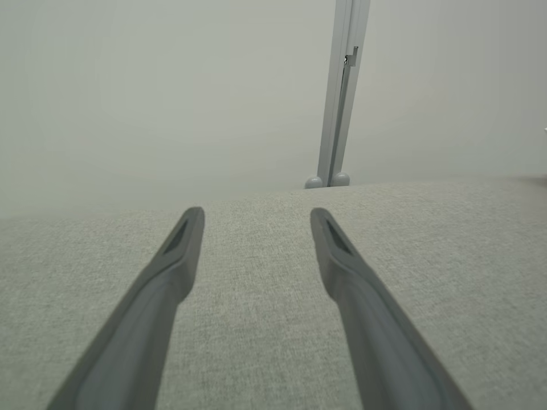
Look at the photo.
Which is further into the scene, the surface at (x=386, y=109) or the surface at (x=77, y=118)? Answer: The surface at (x=386, y=109).
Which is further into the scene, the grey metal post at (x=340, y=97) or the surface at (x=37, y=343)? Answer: The grey metal post at (x=340, y=97).
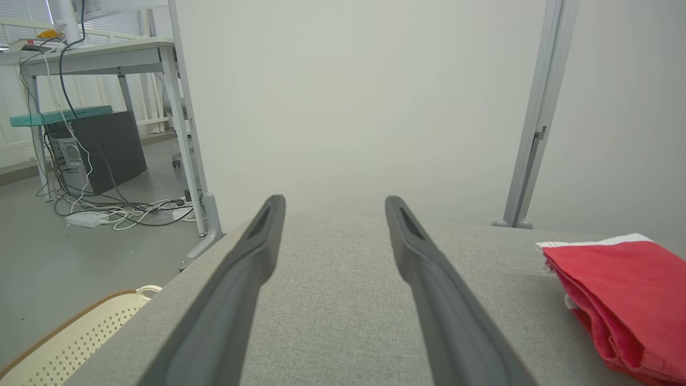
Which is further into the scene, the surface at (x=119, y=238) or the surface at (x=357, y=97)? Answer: The surface at (x=119, y=238).
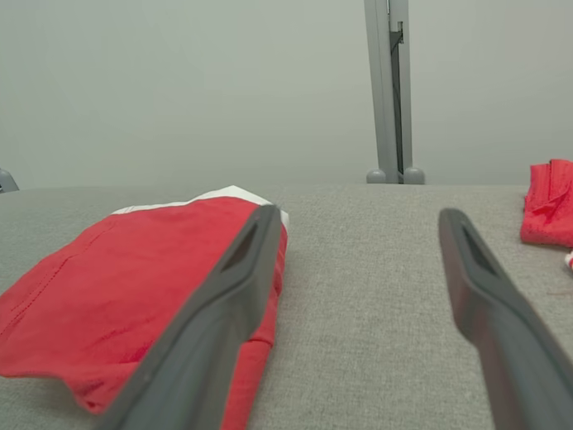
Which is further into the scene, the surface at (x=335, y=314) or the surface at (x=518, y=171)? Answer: The surface at (x=518, y=171).
